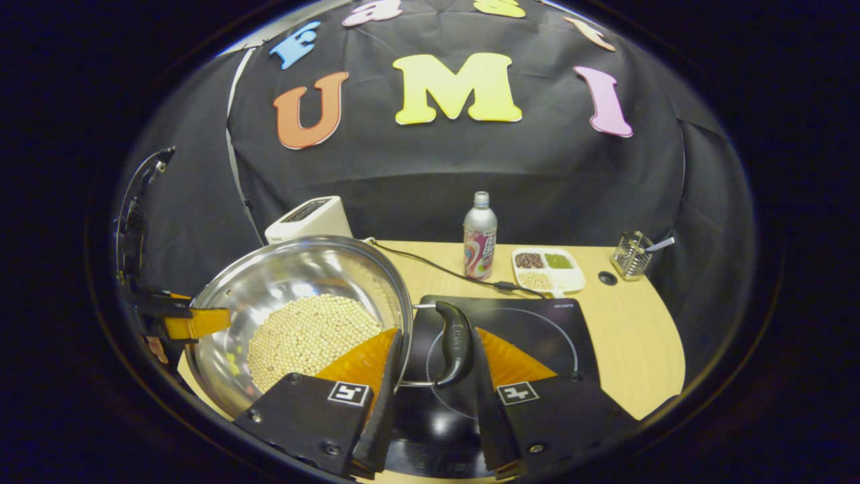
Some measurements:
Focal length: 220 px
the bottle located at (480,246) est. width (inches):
2.5
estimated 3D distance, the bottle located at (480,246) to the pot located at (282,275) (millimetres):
347
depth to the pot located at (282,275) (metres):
0.246
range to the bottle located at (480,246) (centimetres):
40.8
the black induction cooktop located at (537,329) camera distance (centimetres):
26.6
